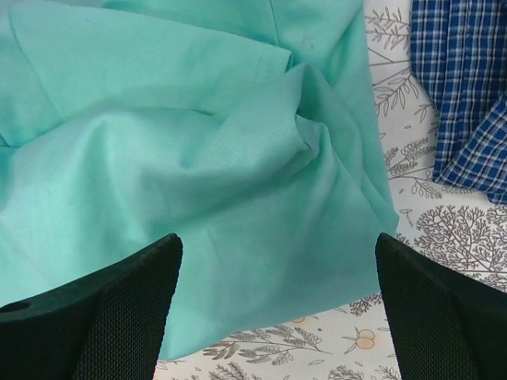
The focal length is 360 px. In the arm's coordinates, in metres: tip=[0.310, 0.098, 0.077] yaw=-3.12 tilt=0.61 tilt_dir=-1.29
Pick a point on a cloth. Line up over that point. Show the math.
Cloth: pixel (194, 103)
Spot straight below the gripper: (285, 225)
Error right in the picture ≈ -0.053 m
Error up in the picture ≈ 0.053 m
Picture right, in the arm's axes = (cos(yaw), sin(yaw)) = (cos(-3.12), sin(-3.12)) = (-1.000, -0.022)
Picture up, in the arm's axes = (-sin(yaw), cos(yaw)) = (0.022, -1.000)
Move = error right × picture right + error up × picture up = -0.053 × (-1.000, -0.022) + 0.053 × (0.022, -1.000) = (0.054, -0.052) m
Target = tip + move = (0.310, 0.098) + (0.054, -0.052) = (0.364, 0.046) m
Distance to move = √(0.054² + (-0.052)²) = 0.075 m
Lined up before moving (within 0.02 m)? 0.075 ≥ 0.02, so no
